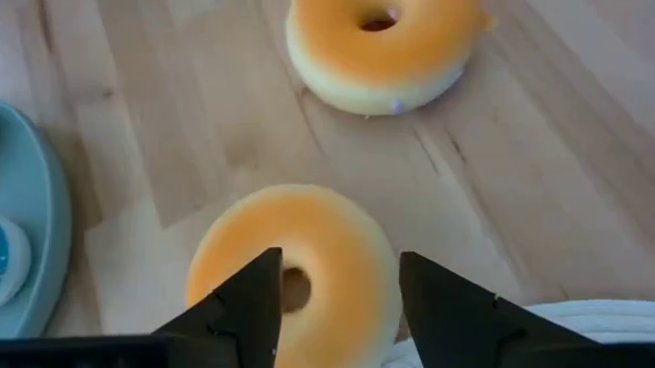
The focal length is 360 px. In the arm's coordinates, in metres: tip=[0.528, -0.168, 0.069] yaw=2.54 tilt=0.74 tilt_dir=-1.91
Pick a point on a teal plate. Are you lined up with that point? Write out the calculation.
Teal plate: pixel (16, 190)
Spot straight below the gripper: (352, 272)
Gap right in the picture ≈ -0.191 m
Gap up in the picture ≈ 0.057 m
Picture right, in the arm's axes = (cos(yaw), sin(yaw)) = (cos(2.54), sin(2.54)) = (-0.824, 0.566)
Picture up, in the arm's axes = (-sin(yaw), cos(yaw)) = (-0.566, -0.824)
Move = gap right × picture right + gap up × picture up = -0.191 × (-0.824, 0.566) + 0.057 × (-0.566, -0.824) = (0.125, -0.155) m
Goal = tip + move = (0.528, -0.168) + (0.125, -0.155) = (0.653, -0.323) m
Length of the move = √(0.125² + (-0.155)²) = 0.199 m
Lined up (within 0.02 m)? 0.199 ≥ 0.02, so no
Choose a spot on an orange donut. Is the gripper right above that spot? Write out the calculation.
Orange donut: pixel (380, 50)
Spot straight below the gripper: (352, 272)
Gap right in the picture ≈ 0.015 m
Gap up in the picture ≈ 0.087 m
Picture right, in the arm's axes = (cos(yaw), sin(yaw)) = (cos(2.54), sin(2.54)) = (-0.824, 0.566)
Picture up, in the arm's axes = (-sin(yaw), cos(yaw)) = (-0.566, -0.824)
Move = gap right × picture right + gap up × picture up = 0.015 × (-0.824, 0.566) + 0.087 × (-0.566, -0.824) = (-0.062, -0.063) m
Goal = tip + move = (0.528, -0.168) + (-0.062, -0.063) = (0.466, -0.231) m
Length of the move = √((-0.062)² + (-0.063)²) = 0.088 m
Lined up (within 0.02 m)? 0.088 ≥ 0.02, so no
